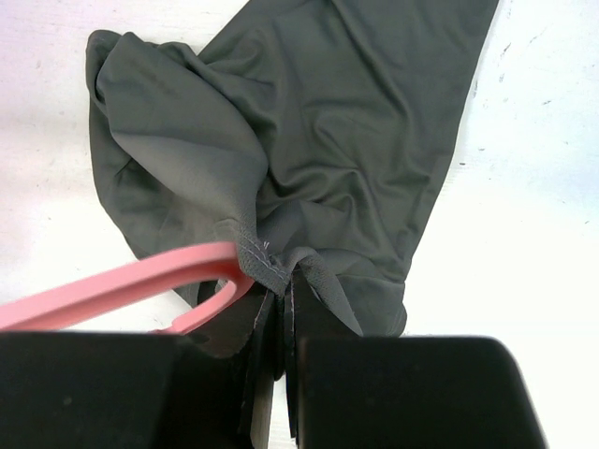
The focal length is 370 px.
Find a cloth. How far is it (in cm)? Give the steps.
Position in the image: (296, 142)
Endpoints: (86, 68), (446, 172)
Apparent size = √((446 − 86)² + (172 − 68)²) = 375 px
Actual size ≈ 32.5 cm
Distance = focal length × actual size / apparent size = 370 × 32.5 / 375 = 32.1 cm
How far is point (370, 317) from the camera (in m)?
0.324
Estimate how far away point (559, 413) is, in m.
0.326
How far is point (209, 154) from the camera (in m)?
0.269
